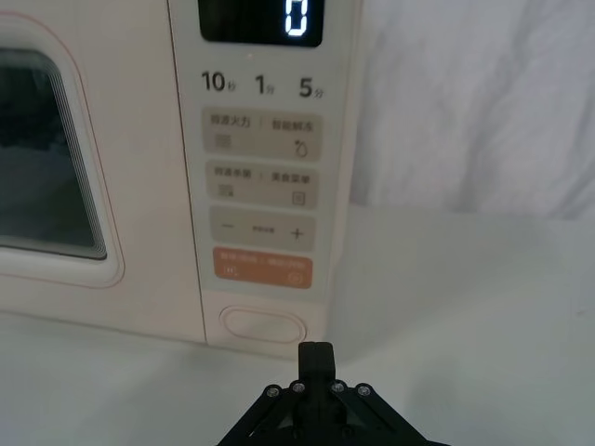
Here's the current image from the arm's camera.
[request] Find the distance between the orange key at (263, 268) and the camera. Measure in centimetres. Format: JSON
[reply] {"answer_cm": 22.2}
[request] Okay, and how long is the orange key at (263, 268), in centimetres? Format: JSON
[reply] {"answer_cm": 6.0}
